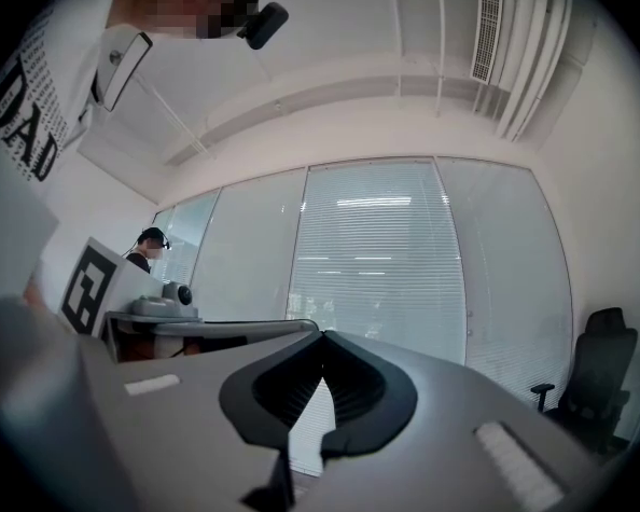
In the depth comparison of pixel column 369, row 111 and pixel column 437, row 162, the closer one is pixel column 437, row 162.
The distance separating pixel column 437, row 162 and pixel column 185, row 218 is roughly 10.7 feet.
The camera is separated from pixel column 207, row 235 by 5.6 feet.
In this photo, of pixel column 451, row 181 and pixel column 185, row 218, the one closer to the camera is pixel column 451, row 181.
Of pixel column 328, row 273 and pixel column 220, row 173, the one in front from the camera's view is pixel column 328, row 273.
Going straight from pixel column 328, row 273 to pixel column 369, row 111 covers 6.8 feet.
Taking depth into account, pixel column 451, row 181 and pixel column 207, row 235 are 8.5 feet apart.
